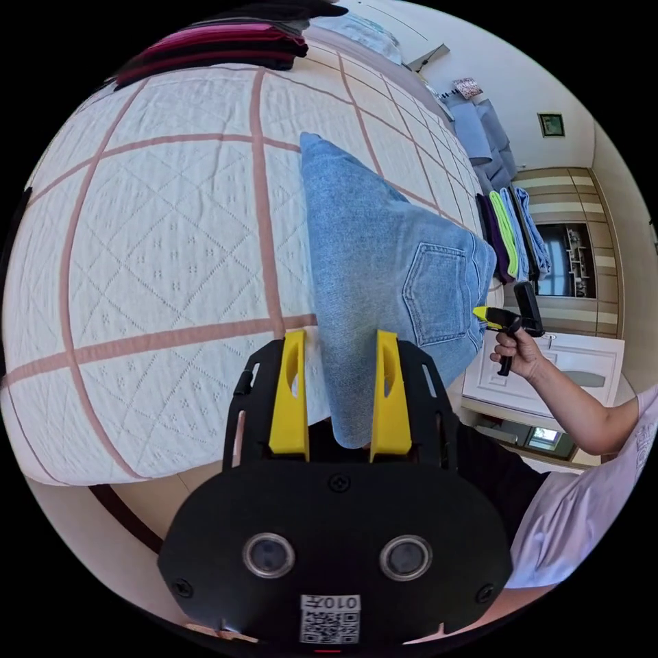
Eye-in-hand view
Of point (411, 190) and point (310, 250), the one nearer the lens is point (310, 250).
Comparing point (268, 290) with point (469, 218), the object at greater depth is point (469, 218).
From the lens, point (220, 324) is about 15 centimeters away.
